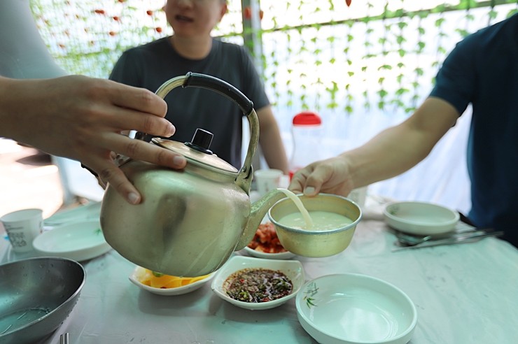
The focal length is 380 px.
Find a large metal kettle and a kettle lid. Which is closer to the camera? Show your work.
Large metal kettle: pixel (187, 200), depth ≈ 42.6 cm
Kettle lid: pixel (197, 150), depth ≈ 47.9 cm
Depths: 42.6 < 47.9
Closer: large metal kettle
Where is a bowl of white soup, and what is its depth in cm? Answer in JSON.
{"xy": [315, 224], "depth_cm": 66.7}
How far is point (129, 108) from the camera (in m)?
0.443
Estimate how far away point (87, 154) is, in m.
0.441
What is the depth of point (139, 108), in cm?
44.0
